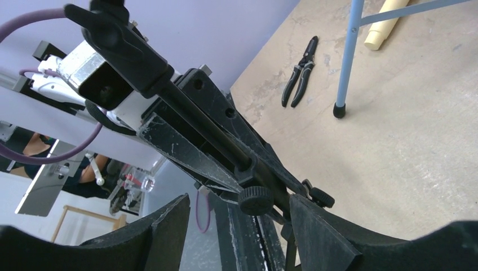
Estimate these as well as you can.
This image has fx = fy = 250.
The left/right displacement of the thumbscrew at (x=255, y=199) relative to the tool tip is 0.9 centimetres right.
